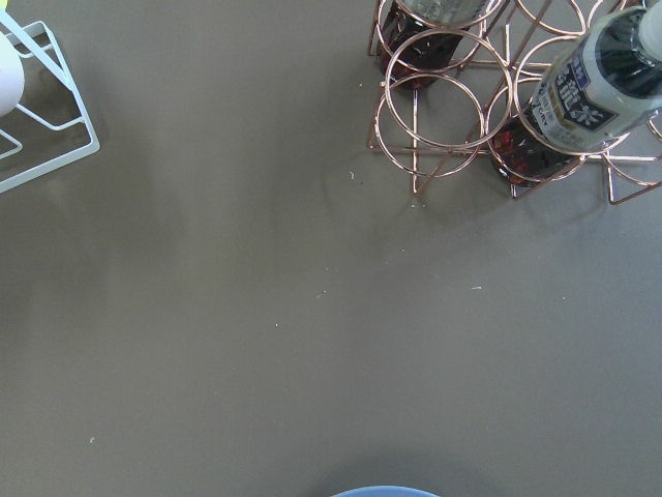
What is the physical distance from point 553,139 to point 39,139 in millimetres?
423

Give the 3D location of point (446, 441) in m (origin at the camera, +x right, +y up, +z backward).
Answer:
(0.095, -0.157, -0.396)

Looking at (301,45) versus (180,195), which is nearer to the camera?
(180,195)

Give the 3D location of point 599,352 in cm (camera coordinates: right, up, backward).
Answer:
(23.1, -8.7, -41.4)

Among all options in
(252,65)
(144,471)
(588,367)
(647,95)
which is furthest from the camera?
(252,65)

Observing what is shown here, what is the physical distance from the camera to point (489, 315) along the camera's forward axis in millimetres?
415

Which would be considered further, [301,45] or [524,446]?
[301,45]

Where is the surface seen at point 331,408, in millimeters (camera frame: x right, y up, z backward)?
(0, -130, -397)

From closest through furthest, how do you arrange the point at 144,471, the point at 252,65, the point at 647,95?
the point at 647,95
the point at 144,471
the point at 252,65

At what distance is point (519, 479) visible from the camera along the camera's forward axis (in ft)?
1.291

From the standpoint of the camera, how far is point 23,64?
435mm

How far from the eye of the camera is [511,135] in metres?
0.376

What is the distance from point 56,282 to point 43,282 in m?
0.010

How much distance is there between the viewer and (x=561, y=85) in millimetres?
299

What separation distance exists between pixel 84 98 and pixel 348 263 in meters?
0.281

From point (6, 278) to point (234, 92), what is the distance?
253 millimetres

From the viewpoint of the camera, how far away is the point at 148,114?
0.434 m

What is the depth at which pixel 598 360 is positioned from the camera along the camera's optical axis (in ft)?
1.353

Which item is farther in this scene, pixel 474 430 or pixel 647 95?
pixel 474 430

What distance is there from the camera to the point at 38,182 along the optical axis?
0.420m

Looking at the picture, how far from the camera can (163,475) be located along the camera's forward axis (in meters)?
0.383

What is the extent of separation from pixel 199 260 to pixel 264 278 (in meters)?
0.058

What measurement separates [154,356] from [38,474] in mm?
126
